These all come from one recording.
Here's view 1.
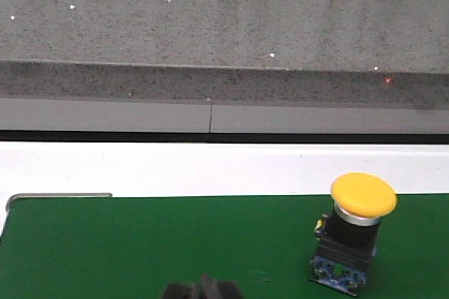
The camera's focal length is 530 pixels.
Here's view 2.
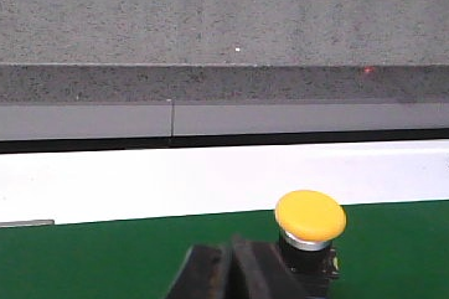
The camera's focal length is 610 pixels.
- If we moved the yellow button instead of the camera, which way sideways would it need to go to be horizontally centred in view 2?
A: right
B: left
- B
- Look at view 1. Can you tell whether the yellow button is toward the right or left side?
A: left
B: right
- B
